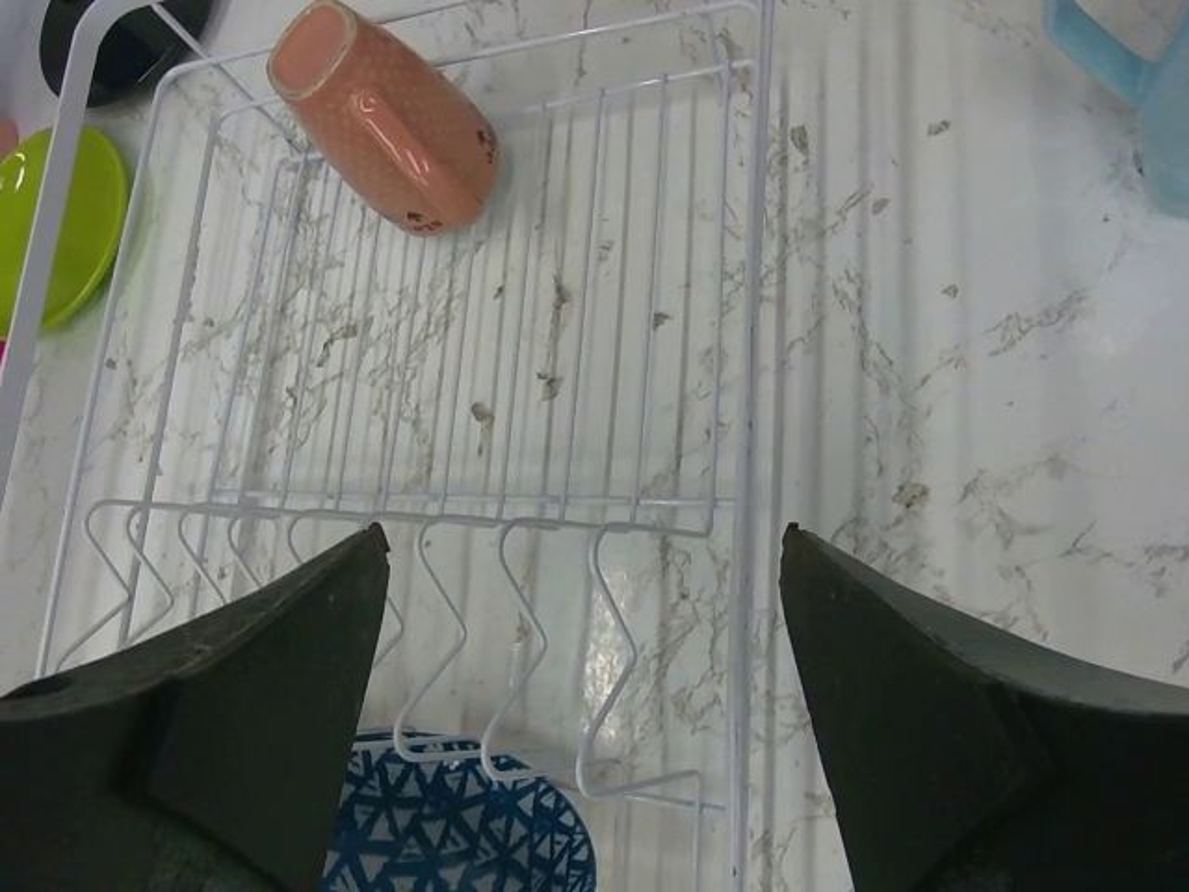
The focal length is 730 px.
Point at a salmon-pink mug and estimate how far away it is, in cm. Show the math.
Position in the image: (402, 134)
Opposite edges: (336, 168), (436, 68)
Size in pixels = √((436 − 336)² + (168 − 68)²) = 141 px
Real size ≈ 6.0 cm
Depth = focal length × real size / size in pixels = 730 × 6.0 / 141 = 31.1 cm
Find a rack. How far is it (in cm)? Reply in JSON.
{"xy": [517, 391], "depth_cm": 34.3}
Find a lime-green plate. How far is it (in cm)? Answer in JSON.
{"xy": [97, 205], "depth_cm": 46.7}
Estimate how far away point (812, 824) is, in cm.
26.6
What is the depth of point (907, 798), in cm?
9.1
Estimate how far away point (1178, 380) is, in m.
0.253
